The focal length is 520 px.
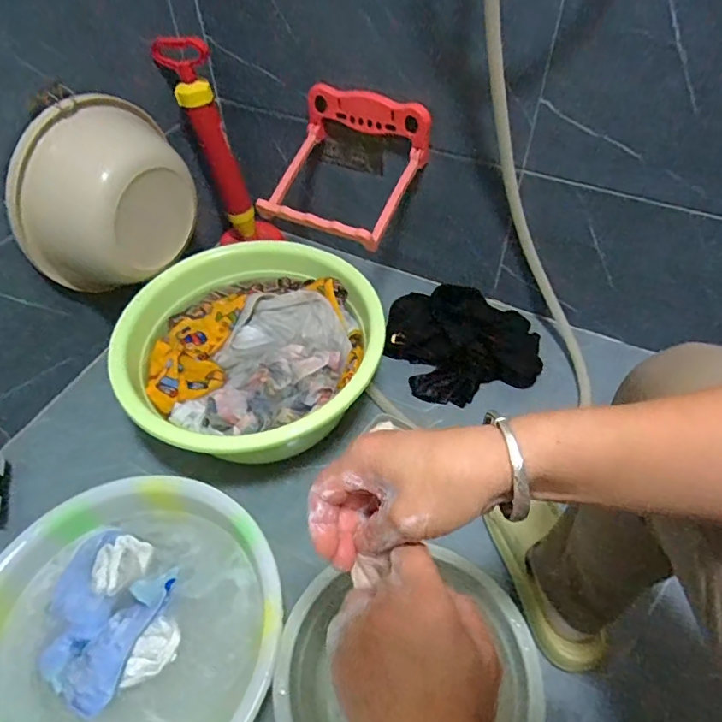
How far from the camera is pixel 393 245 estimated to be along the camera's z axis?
3.470ft

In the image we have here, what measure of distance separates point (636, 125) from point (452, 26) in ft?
0.931

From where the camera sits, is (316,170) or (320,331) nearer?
(320,331)

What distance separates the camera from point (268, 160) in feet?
3.647

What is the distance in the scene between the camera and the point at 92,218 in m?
0.780

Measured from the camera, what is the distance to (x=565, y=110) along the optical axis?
29.11 inches

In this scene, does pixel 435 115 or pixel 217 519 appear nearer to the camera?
pixel 217 519

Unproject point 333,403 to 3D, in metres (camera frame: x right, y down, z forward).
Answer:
(-0.038, 0.058, 0.715)

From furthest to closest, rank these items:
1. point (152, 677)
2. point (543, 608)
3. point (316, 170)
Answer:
1. point (316, 170)
2. point (543, 608)
3. point (152, 677)

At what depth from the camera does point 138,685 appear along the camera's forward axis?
0.585m

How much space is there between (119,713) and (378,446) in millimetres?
511

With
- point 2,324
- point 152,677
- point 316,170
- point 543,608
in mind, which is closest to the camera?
point 152,677

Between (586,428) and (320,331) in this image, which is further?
(320,331)

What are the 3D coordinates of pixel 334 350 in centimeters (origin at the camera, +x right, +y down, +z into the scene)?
(-4.0, -1.6, 80.3)

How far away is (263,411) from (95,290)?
0.364 metres

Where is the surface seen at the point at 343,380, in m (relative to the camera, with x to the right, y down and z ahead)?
(-0.026, 0.028, 0.759)

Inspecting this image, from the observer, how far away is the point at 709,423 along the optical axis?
0.277m

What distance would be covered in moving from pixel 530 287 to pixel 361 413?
0.412 meters

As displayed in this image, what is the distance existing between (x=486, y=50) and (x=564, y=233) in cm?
32.2

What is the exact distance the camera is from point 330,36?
2.814 ft

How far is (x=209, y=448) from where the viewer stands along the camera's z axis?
659 millimetres

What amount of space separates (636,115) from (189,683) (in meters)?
0.899

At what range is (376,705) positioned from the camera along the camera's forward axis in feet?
0.802
